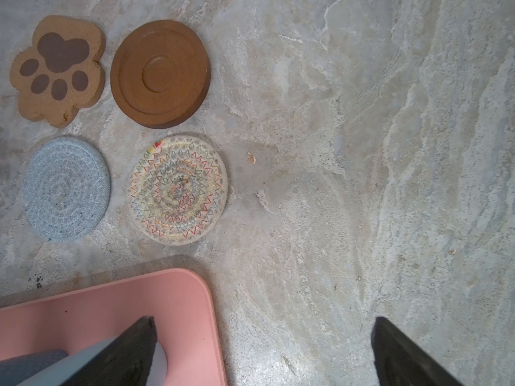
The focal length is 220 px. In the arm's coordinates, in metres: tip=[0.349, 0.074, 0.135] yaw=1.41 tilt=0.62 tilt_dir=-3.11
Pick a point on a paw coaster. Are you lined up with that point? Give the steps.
Paw coaster: pixel (57, 74)
Going straight down, the gripper lands at: (272, 278)
Error right in the image ≈ -0.244 m
Error up in the image ≈ 0.214 m
Image right, in the arm's axes = (cos(yaw), sin(yaw)) = (cos(1.41), sin(1.41)) = (0.160, 0.987)
Image up, in the arm's axes = (-sin(yaw), cos(yaw)) = (-0.987, 0.160)
Move = error right × image right + error up × image up = -0.244 × (0.160, 0.987) + 0.214 × (-0.987, 0.160) = (-0.250, -0.207) m
New position = tip + move = (0.349, 0.074) + (-0.250, -0.207) = (0.099, -0.133) m
Length of the move = √((-0.250)² + (-0.207)²) = 0.325 m
Lined up (within 0.02 m)? 0.325 ≥ 0.02, so no
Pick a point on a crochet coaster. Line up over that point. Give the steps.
Crochet coaster: pixel (178, 191)
Going straight down, the gripper lands at: (272, 278)
Error right in the image ≈ -0.095 m
Error up in the image ≈ 0.081 m
Image right, in the arm's axes = (cos(yaw), sin(yaw)) = (cos(1.41), sin(1.41)) = (0.160, 0.987)
Image up, in the arm's axes = (-sin(yaw), cos(yaw)) = (-0.987, 0.160)
Move = error right × image right + error up × image up = -0.095 × (0.160, 0.987) + 0.081 × (-0.987, 0.160) = (-0.095, -0.081) m
New position = tip + move = (0.349, 0.074) + (-0.095, -0.081) = (0.254, -0.007) m
Length of the move = √((-0.095)² + (-0.081)²) = 0.125 m
Already lined up (within 0.02 m)? 0.125 ≥ 0.02, so no
